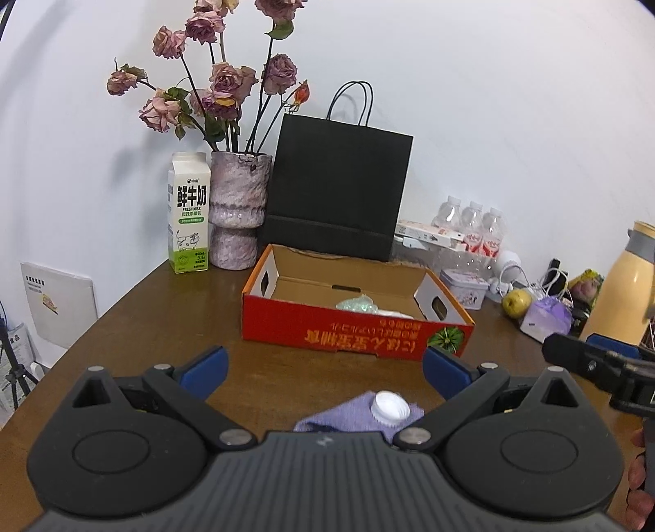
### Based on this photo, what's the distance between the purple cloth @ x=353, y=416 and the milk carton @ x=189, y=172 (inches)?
Close to 19.1 inches.

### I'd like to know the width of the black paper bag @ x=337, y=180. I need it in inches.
About 9.9 inches across.

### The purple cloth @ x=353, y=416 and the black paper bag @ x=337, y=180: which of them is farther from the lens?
The black paper bag is further away.

